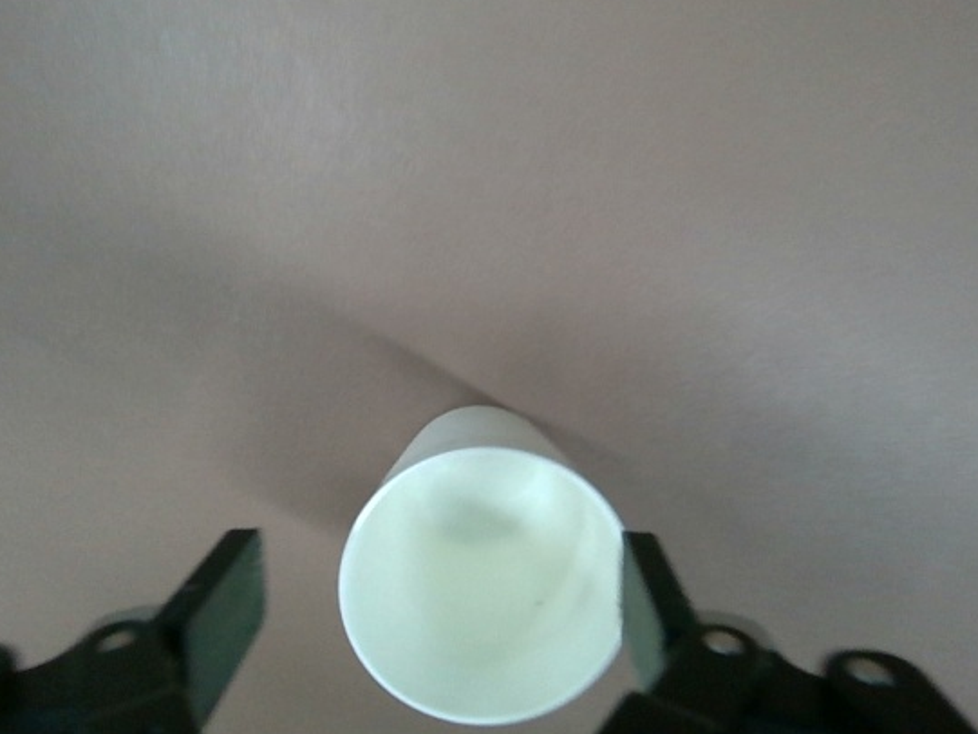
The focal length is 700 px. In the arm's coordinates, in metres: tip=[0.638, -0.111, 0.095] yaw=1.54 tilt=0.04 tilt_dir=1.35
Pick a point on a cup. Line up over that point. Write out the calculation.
Cup: pixel (517, 622)
Where the gripper would land: (447, 455)
Gap right in the image ~ 0.021 m
Gap up in the image ~ -0.038 m
Image right, in the arm's axes = (cos(yaw), sin(yaw)) = (cos(1.54), sin(1.54)) = (0.031, 1.000)
Image up, in the arm's axes = (-sin(yaw), cos(yaw)) = (-1.000, 0.031)
Move = gap right * image right + gap up * image up = 0.021 * (0.031, 1.000) + (-0.038) * (-1.000, 0.031) = (0.039, 0.020) m
Goal = tip + move = (0.638, -0.111) + (0.039, 0.020) = (0.677, -0.091) m
Distance to move = sqrt(0.039**2 + 0.020**2) = 0.044 m
Lined up before the move (within 0.02 m)? 0.044 >= 0.02, so no
